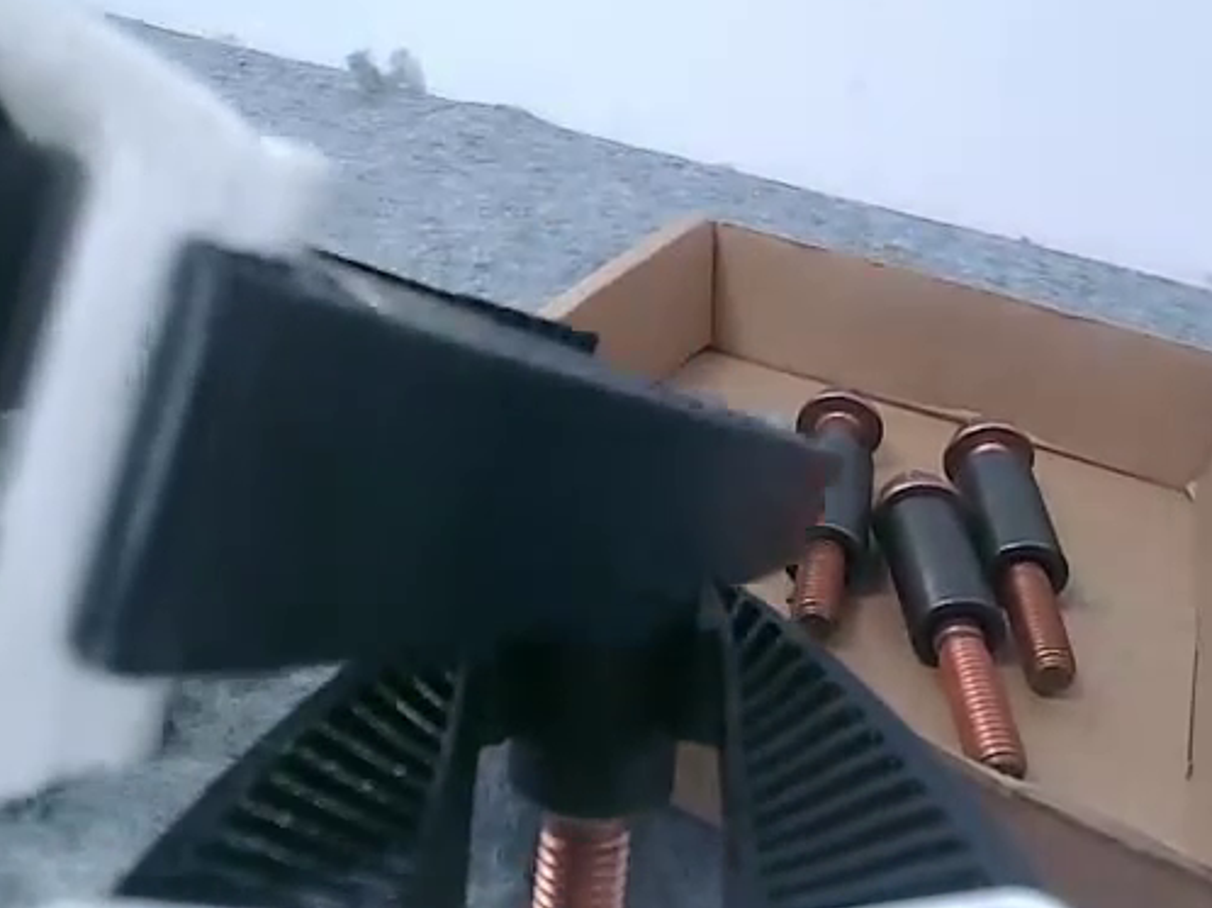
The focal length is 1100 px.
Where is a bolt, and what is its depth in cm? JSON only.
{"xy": [986, 461], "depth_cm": 25.8}
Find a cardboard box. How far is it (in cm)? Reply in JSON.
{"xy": [1171, 809], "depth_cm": 19.7}
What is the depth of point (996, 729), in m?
0.194
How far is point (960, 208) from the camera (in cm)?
43.3
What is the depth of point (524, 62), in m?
0.490
